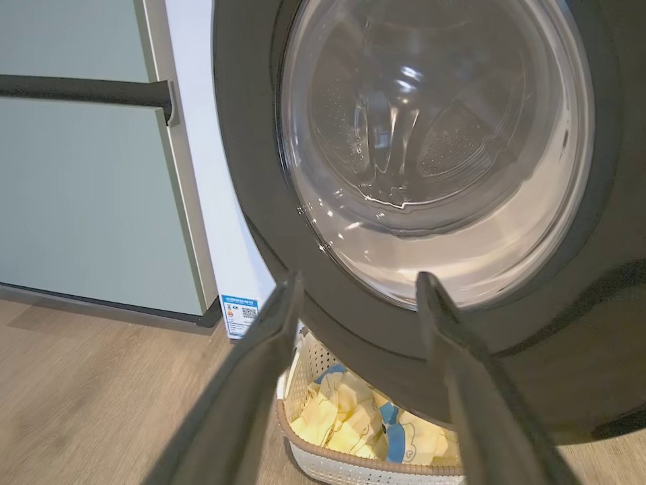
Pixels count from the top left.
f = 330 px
Prompt: Can you tell how far the spot at pixel (186,354) is from the camera? Reply in plain English.
Response: It's roughly 703 mm from the lens.

Prompt: Can you tell how far the spot at pixel (362,129) is from the camera? Reply in plain English.
Response: It's roughly 417 mm from the lens.

Prompt: Can you tell how far the spot at pixel (94,232) is from the camera? Reply in plain English.
Response: It's roughly 585 mm from the lens.

Prompt: Can you tell how far the spot at pixel (237,161) is from the camera? Reply in plain English.
Response: It's roughly 419 mm from the lens.

Prompt: Can you tell how far the spot at pixel (46,177) is from the camera? Reply in plain English.
Response: It's roughly 539 mm from the lens.

Prompt: Can you tell how far the spot at pixel (18,23) is from the camera? Reply in plain English.
Response: It's roughly 403 mm from the lens.

Prompt: what depth is the spot at pixel (73,126) at
Reply in plain English.
Response: The depth is 473 mm.

